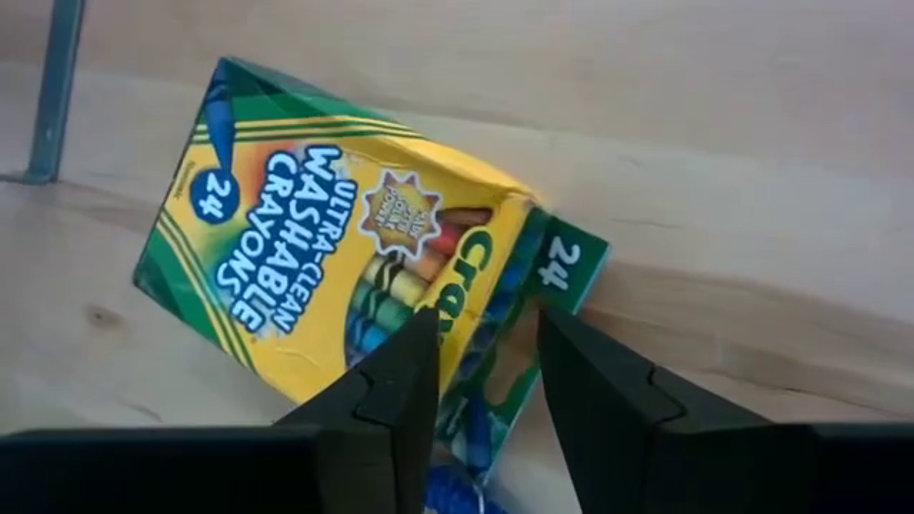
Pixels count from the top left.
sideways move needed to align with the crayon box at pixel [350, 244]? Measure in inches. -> 1.4 in left or so.
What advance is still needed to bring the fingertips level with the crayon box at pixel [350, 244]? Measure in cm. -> 1.1 cm in the pointing direction.
